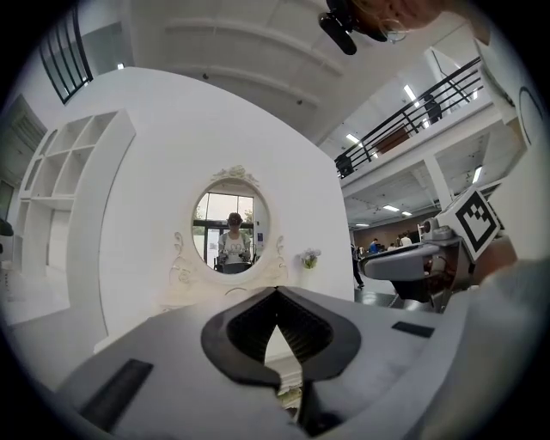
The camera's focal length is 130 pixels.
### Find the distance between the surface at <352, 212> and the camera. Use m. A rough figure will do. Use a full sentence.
The distance from the camera to the surface at <352, 212> is 4.9 metres.

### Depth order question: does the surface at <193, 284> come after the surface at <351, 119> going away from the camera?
no

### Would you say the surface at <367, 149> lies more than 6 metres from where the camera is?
no

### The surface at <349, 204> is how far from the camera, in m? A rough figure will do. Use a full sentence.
From where the picture was taken, the surface at <349, 204> is about 4.1 metres away.

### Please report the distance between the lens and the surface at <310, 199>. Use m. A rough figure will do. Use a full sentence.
The surface at <310, 199> has a depth from the camera of 1.0 metres.

